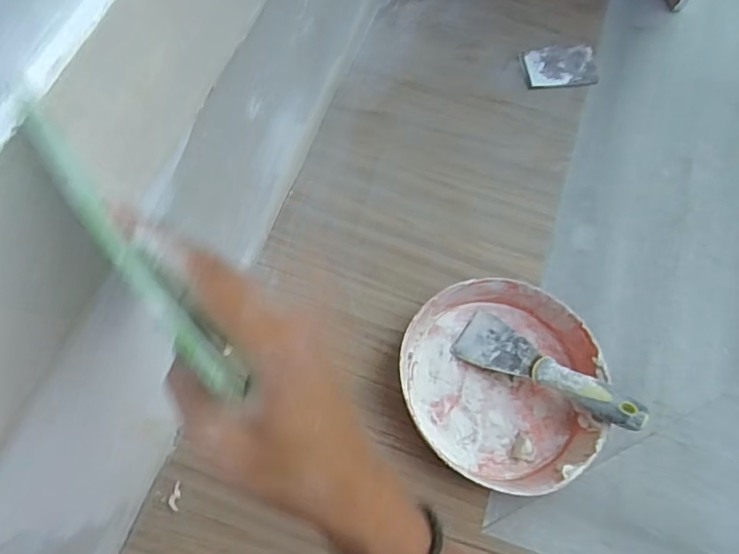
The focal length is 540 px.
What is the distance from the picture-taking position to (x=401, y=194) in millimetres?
656

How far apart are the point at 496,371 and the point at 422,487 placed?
0.470ft

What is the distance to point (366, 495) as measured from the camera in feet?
0.797

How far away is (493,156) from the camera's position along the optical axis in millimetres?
680

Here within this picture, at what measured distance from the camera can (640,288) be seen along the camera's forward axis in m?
0.632

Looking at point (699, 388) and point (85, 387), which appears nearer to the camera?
point (85, 387)

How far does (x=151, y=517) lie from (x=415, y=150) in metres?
0.498

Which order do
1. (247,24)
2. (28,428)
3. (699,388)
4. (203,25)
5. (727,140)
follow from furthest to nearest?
(727,140), (699,388), (247,24), (203,25), (28,428)

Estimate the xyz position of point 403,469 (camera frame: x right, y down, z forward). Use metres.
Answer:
(0.033, 0.189, 0.527)

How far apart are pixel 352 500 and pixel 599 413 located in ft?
1.145

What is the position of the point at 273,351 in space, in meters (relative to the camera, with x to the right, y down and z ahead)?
(-0.039, 0.030, 0.218)

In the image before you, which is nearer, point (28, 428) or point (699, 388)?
point (28, 428)

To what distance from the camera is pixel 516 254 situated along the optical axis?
2.076 feet

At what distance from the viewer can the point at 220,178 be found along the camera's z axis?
0.424 metres

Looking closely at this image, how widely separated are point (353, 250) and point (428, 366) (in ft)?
0.520

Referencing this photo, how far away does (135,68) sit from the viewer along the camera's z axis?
0.257 metres

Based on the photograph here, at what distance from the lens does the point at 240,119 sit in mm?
424

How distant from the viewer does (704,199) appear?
0.684m

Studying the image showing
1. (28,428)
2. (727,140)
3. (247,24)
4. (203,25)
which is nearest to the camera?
(28,428)

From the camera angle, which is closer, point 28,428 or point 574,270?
point 28,428

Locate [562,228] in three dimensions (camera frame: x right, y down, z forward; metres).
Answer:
(0.235, -0.059, 0.655)

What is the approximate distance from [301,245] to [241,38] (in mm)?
278

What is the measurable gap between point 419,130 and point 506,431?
38.1 cm
